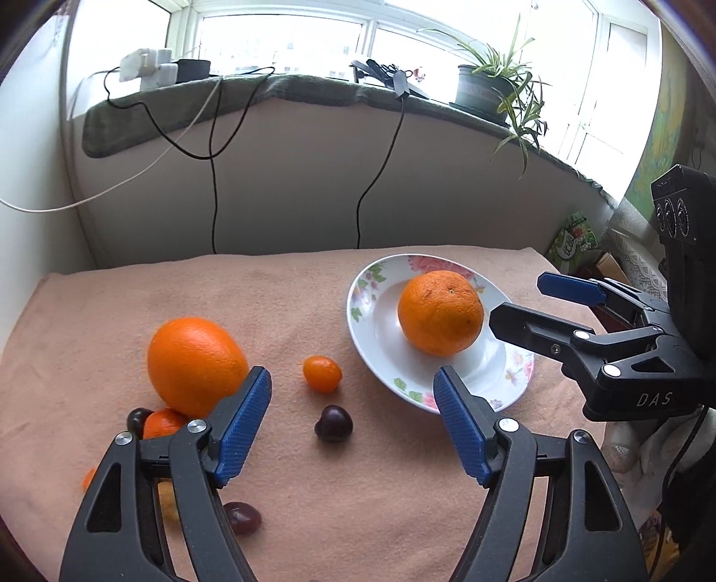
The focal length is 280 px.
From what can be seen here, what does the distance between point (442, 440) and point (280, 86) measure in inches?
16.48

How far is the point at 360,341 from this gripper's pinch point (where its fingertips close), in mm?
64

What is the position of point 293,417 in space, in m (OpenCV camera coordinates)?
(-0.041, 0.083, 0.175)

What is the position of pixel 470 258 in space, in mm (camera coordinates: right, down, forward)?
(168, -57, 366)

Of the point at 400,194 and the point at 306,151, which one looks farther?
the point at 400,194

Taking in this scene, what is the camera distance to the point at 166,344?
0.13m

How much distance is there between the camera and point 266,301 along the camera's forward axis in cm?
24.6

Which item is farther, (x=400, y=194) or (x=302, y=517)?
(x=400, y=194)

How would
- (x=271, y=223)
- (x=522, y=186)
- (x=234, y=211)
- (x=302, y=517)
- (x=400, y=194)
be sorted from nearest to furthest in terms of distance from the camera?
(x=302, y=517)
(x=234, y=211)
(x=271, y=223)
(x=400, y=194)
(x=522, y=186)

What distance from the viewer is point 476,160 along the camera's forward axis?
43.9 cm

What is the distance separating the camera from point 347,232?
468 mm

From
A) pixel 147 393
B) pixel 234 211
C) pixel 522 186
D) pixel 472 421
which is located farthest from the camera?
pixel 522 186

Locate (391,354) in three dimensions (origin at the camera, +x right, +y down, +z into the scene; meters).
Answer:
(0.030, 0.044, 0.211)

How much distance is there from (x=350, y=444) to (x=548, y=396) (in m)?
0.20

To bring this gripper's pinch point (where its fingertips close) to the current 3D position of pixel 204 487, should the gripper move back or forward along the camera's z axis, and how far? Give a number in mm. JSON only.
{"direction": "back", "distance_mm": 82}

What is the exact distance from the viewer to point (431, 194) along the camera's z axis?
46.5 cm

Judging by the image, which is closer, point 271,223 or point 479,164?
point 271,223

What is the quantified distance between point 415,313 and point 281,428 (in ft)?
0.42

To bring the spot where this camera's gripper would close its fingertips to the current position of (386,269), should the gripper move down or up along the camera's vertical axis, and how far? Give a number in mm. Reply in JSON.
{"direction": "up", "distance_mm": 63}

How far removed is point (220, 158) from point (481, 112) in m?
0.49

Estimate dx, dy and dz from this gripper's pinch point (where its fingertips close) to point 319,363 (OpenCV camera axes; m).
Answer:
(-0.023, 0.011, 0.057)

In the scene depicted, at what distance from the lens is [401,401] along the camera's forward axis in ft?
0.65

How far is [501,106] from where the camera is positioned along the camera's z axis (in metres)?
0.34

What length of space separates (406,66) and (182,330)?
4.135 ft

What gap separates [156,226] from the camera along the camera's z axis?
34.4 cm

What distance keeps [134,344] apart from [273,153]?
0.979 ft

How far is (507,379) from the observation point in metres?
0.20
